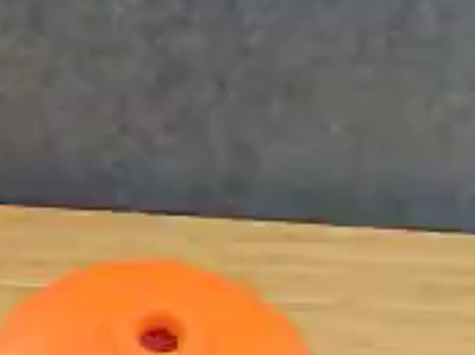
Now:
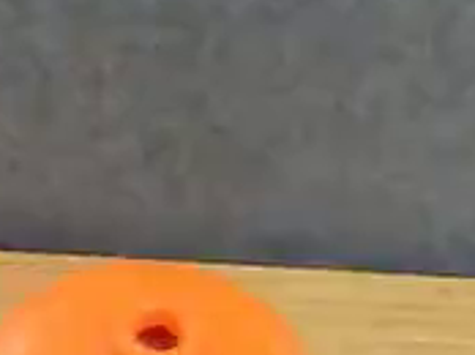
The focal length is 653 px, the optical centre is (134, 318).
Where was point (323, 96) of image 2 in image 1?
[378, 8]
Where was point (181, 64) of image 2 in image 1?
out of view
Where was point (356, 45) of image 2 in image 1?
out of view
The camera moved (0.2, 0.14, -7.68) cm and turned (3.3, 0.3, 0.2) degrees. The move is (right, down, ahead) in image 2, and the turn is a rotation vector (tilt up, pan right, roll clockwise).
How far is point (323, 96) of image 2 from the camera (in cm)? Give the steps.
Same point in image 1: (378, 8)
Lens distortion: small
Corrected for the turn = (378, 8) rotated by (-3.3, -0.3, -0.2) degrees = (367, 53)
Disparity in x = 367 − 323 = 44 px
Pixels from centre = 367 − 134 = 233 px
Depth = (focal length × move right − pixels from centre × move ahead) / disparity = (653 × 0.2 − 233 × (-7.68)) / 44 = (130.6 − (-1789.44)) / 44 = 1920.04 / 44 = 43.6 cm
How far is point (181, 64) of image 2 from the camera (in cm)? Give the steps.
Same point in image 1: out of view, so can't triangulate
Depth by eye ≈ 42.0 cm
